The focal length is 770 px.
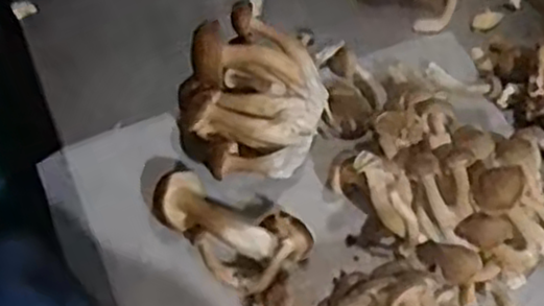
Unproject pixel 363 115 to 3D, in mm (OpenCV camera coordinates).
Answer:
(60, -25, 499)

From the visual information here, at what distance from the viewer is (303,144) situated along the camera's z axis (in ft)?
1.585

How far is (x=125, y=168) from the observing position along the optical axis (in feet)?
1.690

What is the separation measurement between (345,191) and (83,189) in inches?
6.79

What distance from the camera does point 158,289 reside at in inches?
19.06

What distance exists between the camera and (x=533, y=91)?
509mm

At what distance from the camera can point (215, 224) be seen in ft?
1.514

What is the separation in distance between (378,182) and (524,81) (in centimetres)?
14.6

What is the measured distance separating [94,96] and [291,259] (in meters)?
0.200

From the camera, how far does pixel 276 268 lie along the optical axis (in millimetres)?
448

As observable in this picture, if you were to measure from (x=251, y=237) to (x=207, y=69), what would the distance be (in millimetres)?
104

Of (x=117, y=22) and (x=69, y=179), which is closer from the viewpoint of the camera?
(x=69, y=179)

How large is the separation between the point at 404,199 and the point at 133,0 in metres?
0.273

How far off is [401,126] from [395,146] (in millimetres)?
14

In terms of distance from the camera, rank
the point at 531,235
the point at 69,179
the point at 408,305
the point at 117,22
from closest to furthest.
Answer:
the point at 408,305
the point at 531,235
the point at 69,179
the point at 117,22

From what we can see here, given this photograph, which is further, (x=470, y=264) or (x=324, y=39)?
(x=324, y=39)

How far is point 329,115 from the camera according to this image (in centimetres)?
51.8

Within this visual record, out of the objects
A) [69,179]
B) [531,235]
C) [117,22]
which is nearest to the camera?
[531,235]

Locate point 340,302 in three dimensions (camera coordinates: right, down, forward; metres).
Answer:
(0.039, 0.083, 0.430)

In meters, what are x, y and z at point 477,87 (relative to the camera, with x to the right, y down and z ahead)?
(0.147, -0.047, 0.540)

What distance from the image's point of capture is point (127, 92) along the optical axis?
22.51 inches

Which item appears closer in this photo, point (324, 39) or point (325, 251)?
point (325, 251)

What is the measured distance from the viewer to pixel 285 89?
0.479 metres
